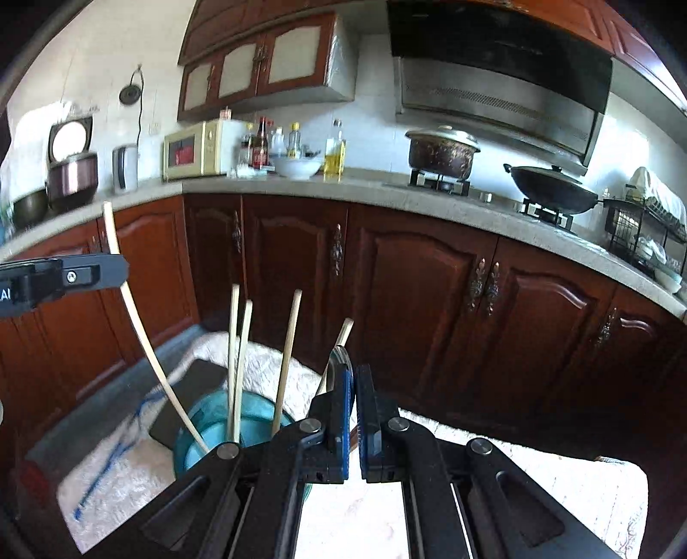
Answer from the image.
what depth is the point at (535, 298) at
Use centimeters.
Roughly 56.9 centimetres
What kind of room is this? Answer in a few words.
A home kitchen
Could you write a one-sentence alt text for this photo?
A robot gripper reaches toward a teal container holding pale sticks, with a curved counter, dark red cabinets and a stove behind it.
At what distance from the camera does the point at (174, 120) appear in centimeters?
Roughly 107.5 centimetres
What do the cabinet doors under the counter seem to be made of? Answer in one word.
Wood
